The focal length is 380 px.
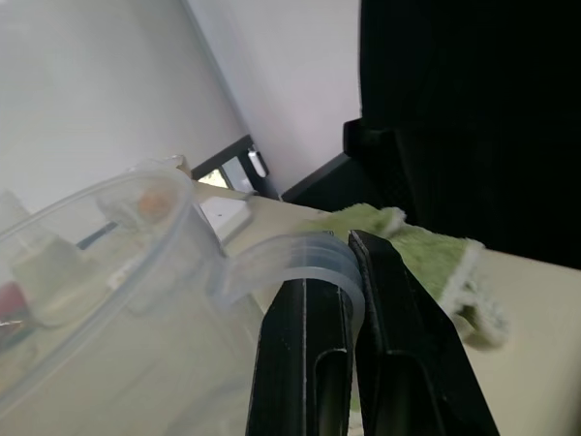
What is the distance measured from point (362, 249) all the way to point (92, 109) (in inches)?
34.25

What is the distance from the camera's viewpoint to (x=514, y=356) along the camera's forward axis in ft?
0.758

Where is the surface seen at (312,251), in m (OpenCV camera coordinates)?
(0.005, 0.007, 0.080)

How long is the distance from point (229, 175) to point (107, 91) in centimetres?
33.3

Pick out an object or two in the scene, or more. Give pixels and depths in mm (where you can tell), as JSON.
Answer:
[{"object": "green cloth", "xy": [427, 259], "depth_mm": 281}, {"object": "clear jug", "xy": [99, 278]}]

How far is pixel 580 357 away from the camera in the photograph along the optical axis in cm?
21.8

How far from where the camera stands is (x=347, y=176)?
2.940 ft

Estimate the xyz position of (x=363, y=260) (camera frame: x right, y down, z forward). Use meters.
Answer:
(0.015, 0.009, 0.079)

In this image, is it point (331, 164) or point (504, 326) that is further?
point (331, 164)

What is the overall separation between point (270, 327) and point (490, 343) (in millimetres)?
227

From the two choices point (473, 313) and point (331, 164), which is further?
point (331, 164)

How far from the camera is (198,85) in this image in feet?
2.973

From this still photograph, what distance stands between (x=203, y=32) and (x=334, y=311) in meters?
0.961

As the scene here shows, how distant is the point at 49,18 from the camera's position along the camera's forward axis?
0.757 metres

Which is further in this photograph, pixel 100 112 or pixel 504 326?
pixel 100 112

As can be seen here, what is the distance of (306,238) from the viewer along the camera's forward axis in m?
0.085

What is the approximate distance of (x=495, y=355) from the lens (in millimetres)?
236

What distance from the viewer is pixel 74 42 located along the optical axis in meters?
0.774
